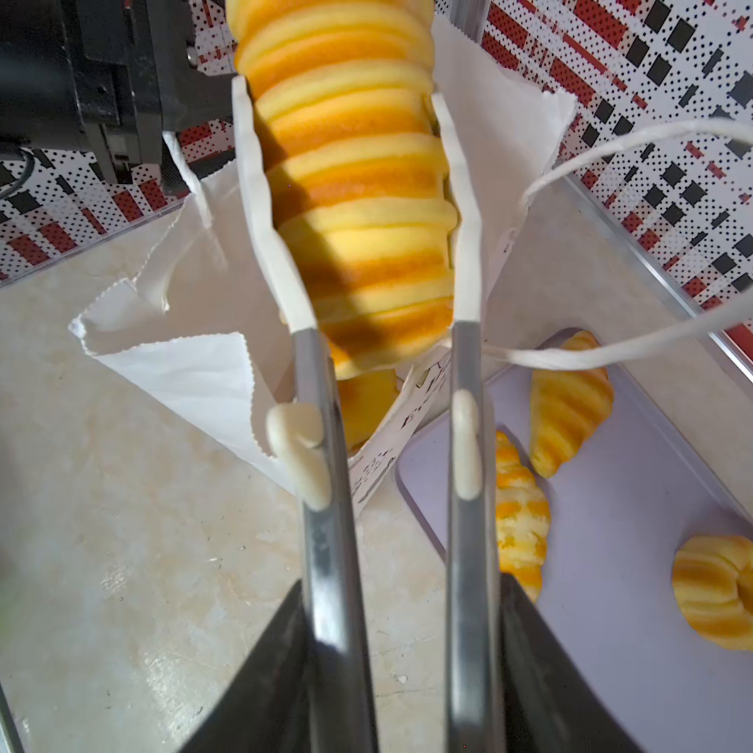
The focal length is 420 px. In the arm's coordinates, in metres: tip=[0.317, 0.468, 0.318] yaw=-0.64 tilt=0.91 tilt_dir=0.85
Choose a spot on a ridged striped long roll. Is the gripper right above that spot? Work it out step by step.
Ridged striped long roll: at (354, 196)
Where the gripper would land: (362, 590)
Error right in the image ≈ -0.016 m
Error up in the image ≈ 0.087 m
Image right, in the arm's axes = (cos(yaw), sin(yaw)) = (cos(-0.64), sin(-0.64)) = (0.802, -0.597)
Image up, in the arm's axes = (-sin(yaw), cos(yaw)) = (0.597, 0.802)
Move = error right × image right + error up × image up = -0.016 × (0.802, -0.597) + 0.087 × (0.597, 0.802) = (0.039, 0.079) m
New position = tip + move = (0.317, 0.468) + (0.039, 0.079) = (0.356, 0.547) m
Distance to move = √(0.039² + 0.079²) = 0.088 m
Lined up (within 0.02 m)? 0.088 ≥ 0.02, so no
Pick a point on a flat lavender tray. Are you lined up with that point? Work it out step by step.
Flat lavender tray: at (640, 497)
Where the gripper would land: (362, 590)
Error right in the image ≈ 0.270 m
Error up in the image ≈ 0.080 m
Image right, in the arm's axes = (cos(yaw), sin(yaw)) = (cos(-0.64), sin(-0.64)) = (0.802, -0.597)
Image up, in the arm's axes = (-sin(yaw), cos(yaw)) = (0.597, 0.802)
Move = error right × image right + error up × image up = 0.270 × (0.802, -0.597) + 0.080 × (0.597, 0.802) = (0.264, -0.097) m
New position = tip + move = (0.317, 0.468) + (0.264, -0.097) = (0.581, 0.371) m
Distance to move = √(0.264² + (-0.097)²) = 0.281 m
Lined up (within 0.02 m)? 0.281 ≥ 0.02, so no
